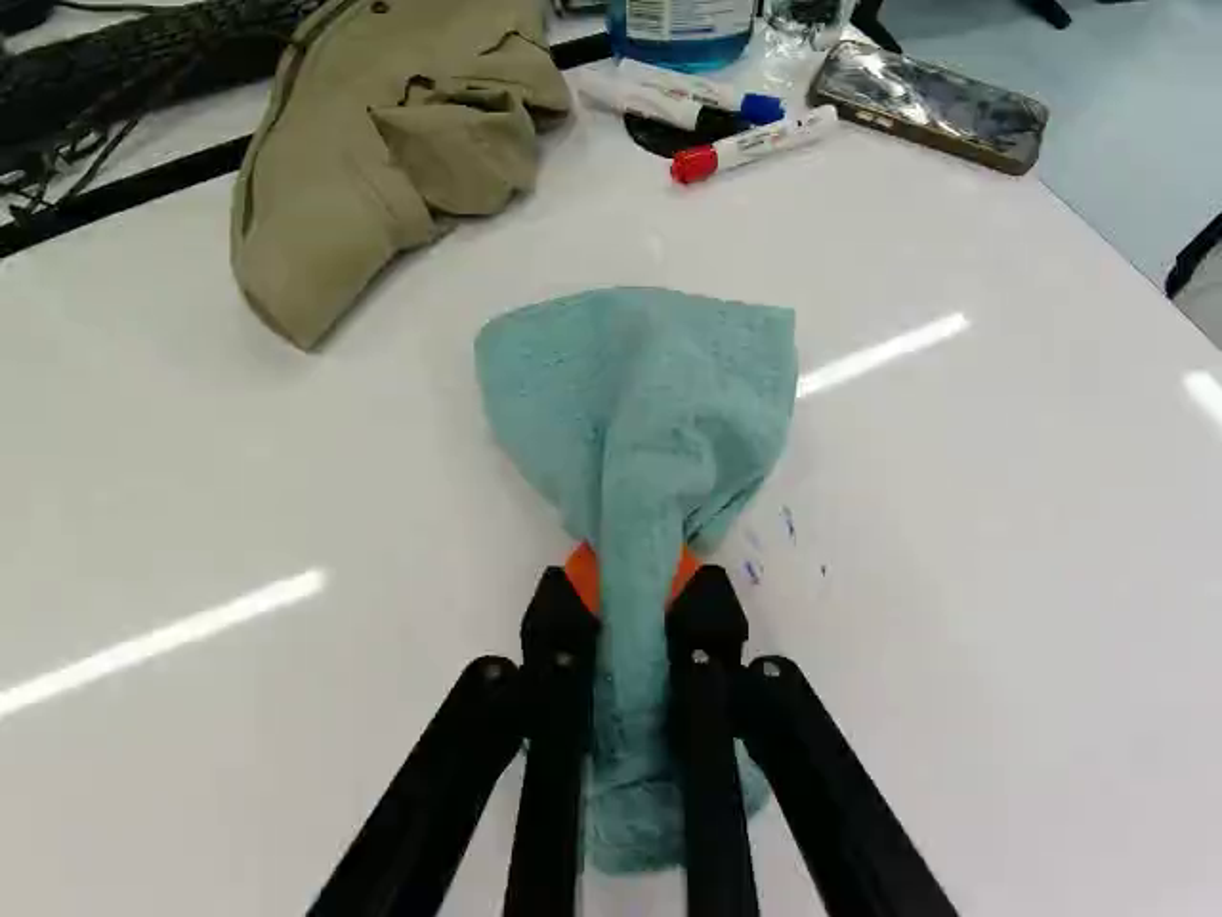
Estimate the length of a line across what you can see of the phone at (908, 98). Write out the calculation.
True size ≈ 15.9 cm
Opposite edges: (822, 69), (1039, 142)
Apparent size = √((1039 − 822)² + (142 − 69)²) = 229 px
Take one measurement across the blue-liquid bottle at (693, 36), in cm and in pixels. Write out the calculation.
True size ≈ 10.4 cm
Opposite edges: (610, 36), (749, 36)
Apparent size = 749 − 610 = 139 px
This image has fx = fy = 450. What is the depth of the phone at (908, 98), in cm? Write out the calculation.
Depth = focal length × true size ÷ apparent size = 450 × 15.9 ÷ 229 = 31.2 cm
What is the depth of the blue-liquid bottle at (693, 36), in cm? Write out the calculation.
Depth = focal length × true size ÷ apparent size = 450 × 10.4 ÷ 139 = 33.7 cm
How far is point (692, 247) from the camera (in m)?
0.28
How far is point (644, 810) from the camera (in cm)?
11.0
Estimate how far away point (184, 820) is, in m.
0.17
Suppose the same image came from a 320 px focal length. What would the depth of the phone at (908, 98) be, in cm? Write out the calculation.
Depth = focal length × true size ÷ apparent size = 320 × 15.9 ÷ 229 = 22.2 cm
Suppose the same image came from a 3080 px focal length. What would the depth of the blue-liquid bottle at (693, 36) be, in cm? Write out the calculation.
Depth = focal length × true size ÷ apparent size = 3080 × 10.4 ÷ 139 = 230.4 cm
